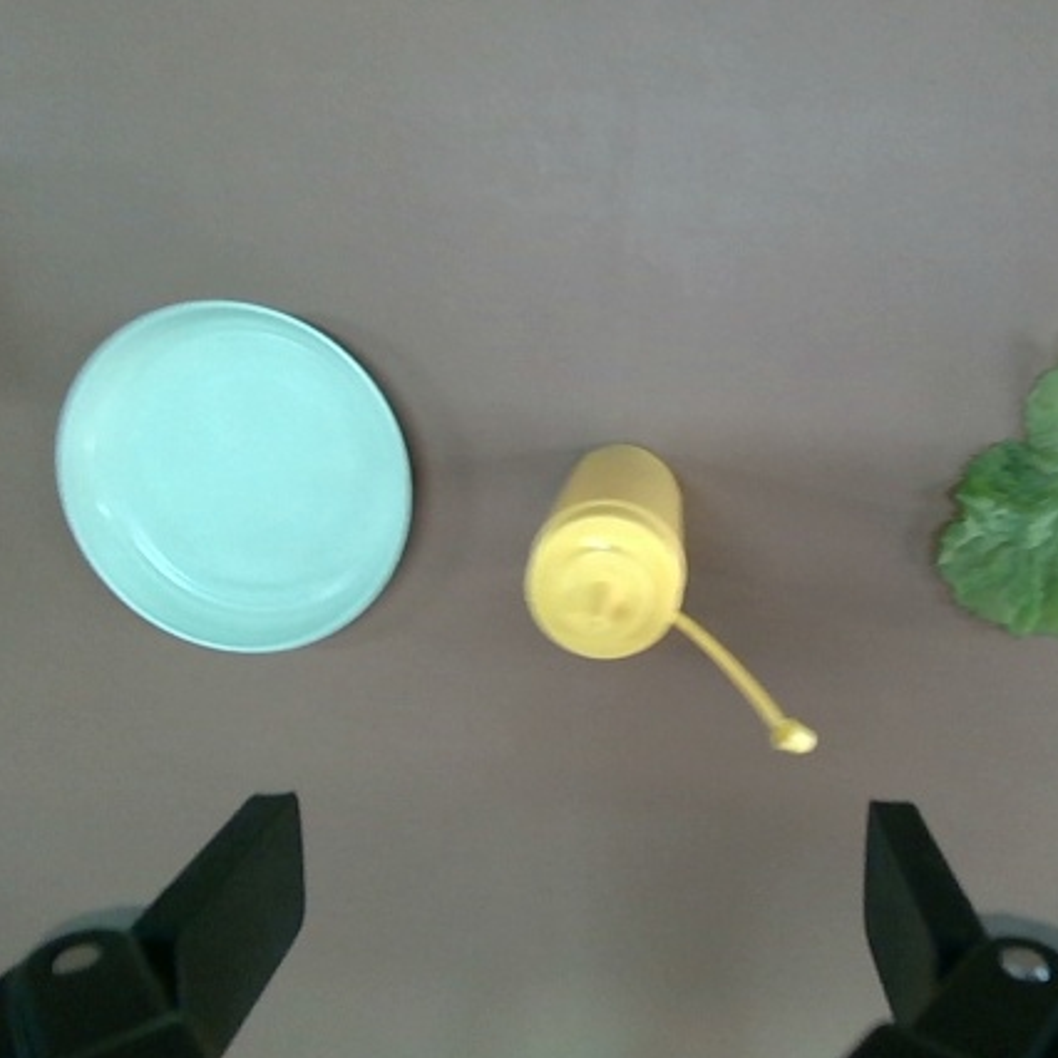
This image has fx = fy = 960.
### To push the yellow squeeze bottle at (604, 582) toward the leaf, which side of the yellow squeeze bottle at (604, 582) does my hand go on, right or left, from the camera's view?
left

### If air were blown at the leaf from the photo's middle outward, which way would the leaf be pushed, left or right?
right

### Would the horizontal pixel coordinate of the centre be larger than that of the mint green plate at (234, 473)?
yes

